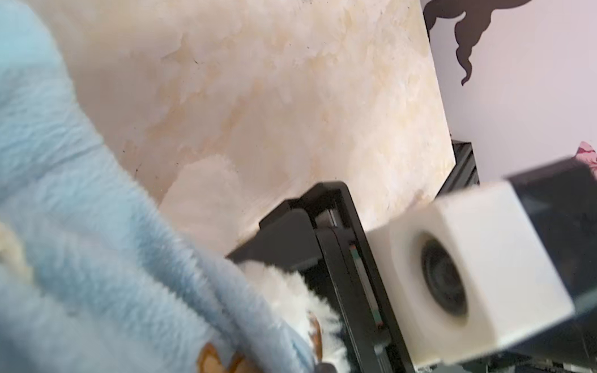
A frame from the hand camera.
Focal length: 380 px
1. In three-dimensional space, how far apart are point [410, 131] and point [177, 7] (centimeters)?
Approximately 34.3 cm.
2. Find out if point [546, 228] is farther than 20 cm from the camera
No
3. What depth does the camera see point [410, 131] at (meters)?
About 0.502 m from the camera.
